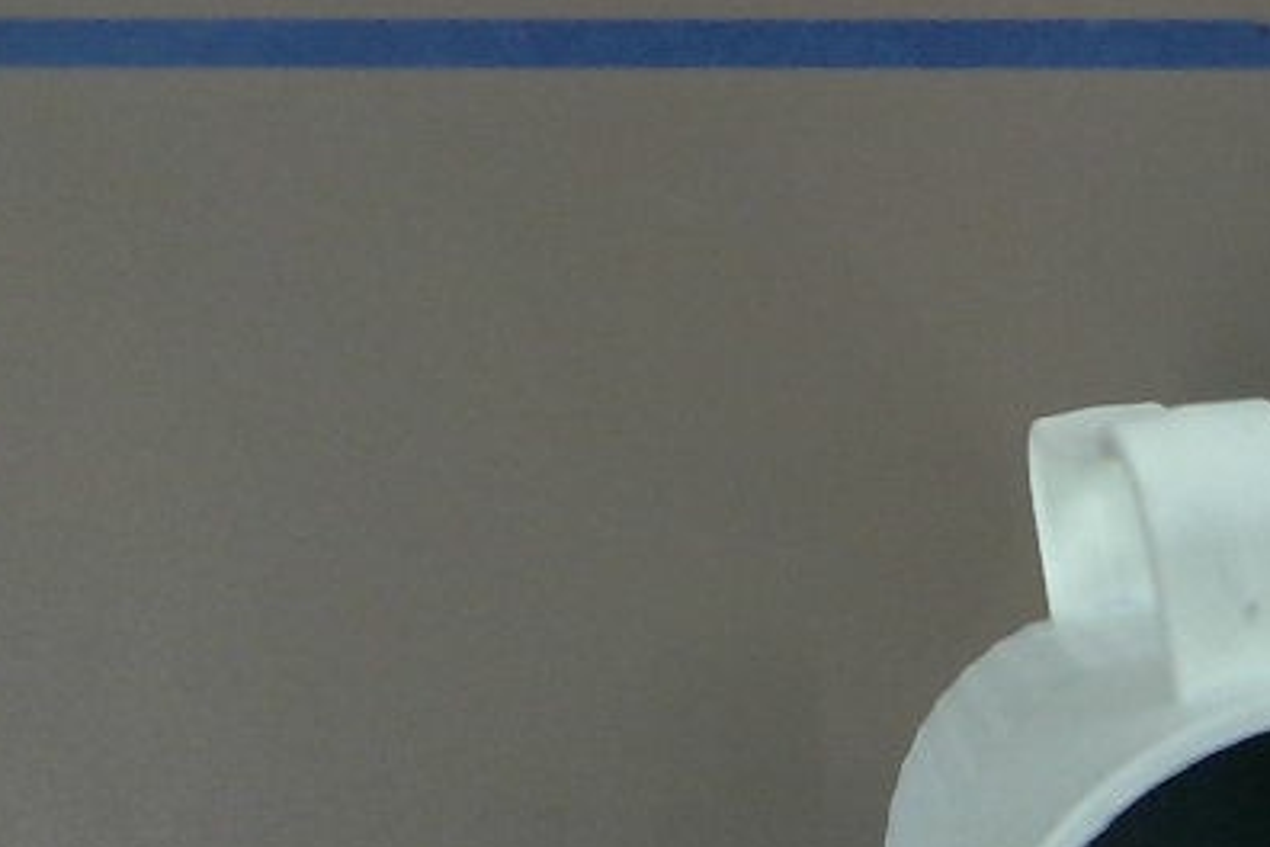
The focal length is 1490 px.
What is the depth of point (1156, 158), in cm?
29.1
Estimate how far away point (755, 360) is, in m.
0.29
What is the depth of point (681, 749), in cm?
29.5
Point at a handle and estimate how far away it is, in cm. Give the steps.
Pixel: (1181, 521)
Edge pixels: (1167, 409), (1212, 694)
Size in the image = √((1212 - 1167)² + (694 - 409)²) = 289 px
Real size ≈ 3.7 cm
Distance = focal length · real size / size in the image = 1490 · 3.7 / 289 = 19.1 cm
